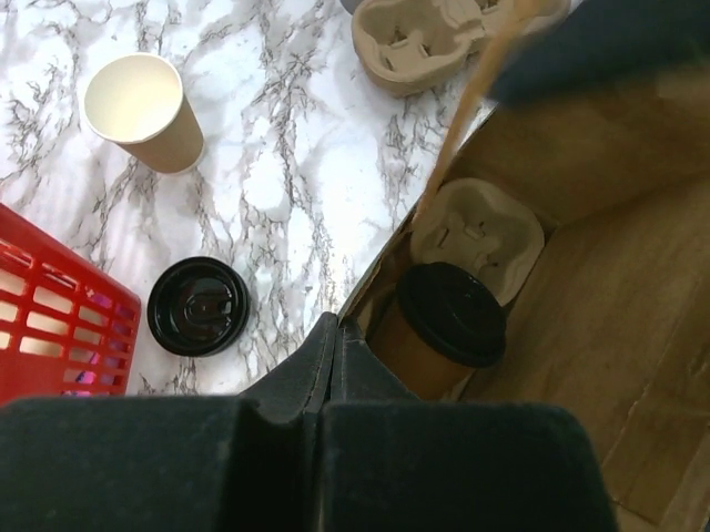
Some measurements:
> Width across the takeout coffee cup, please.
Probably around 0.079 meters.
